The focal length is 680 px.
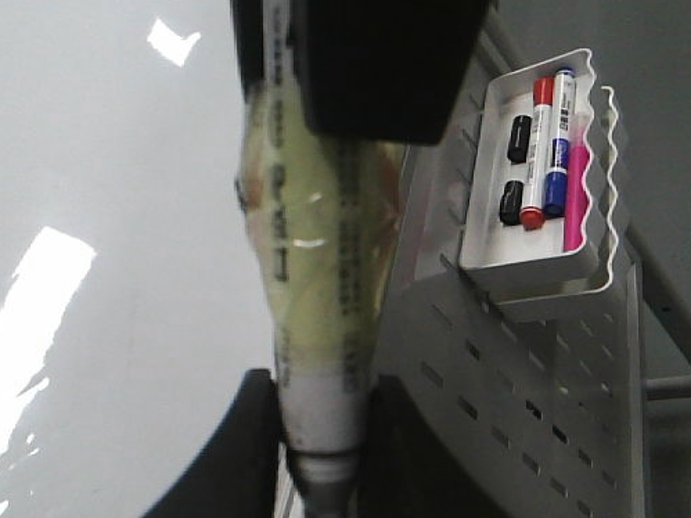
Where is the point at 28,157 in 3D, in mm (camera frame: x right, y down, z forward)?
(-146, -47, 310)

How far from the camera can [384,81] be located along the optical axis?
0.099 m

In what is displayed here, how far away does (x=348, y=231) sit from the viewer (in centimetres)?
10.1

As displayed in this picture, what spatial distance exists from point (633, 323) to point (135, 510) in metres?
0.601

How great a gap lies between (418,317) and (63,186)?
0.214m

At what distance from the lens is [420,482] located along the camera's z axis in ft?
0.268

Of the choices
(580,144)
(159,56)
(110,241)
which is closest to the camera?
(110,241)

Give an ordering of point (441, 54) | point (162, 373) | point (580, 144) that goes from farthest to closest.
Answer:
point (580, 144)
point (162, 373)
point (441, 54)

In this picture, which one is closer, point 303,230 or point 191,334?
point 303,230

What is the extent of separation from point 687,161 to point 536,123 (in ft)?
3.315

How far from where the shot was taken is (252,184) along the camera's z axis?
0.350 ft

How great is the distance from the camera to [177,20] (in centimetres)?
37.8

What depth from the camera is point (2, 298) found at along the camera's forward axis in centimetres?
27.0

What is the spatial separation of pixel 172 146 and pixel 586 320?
0.449 metres

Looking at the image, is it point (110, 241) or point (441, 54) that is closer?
point (441, 54)

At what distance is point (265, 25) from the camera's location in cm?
10.4

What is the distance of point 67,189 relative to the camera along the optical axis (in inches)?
11.92

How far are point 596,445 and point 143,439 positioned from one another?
17.81 inches

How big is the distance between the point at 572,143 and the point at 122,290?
1.146 ft

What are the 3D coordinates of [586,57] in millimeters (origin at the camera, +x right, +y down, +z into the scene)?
(188, -158, 537)

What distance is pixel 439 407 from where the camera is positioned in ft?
1.345

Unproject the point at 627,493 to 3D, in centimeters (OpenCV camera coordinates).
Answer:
(24.7, 20.5, 62.1)
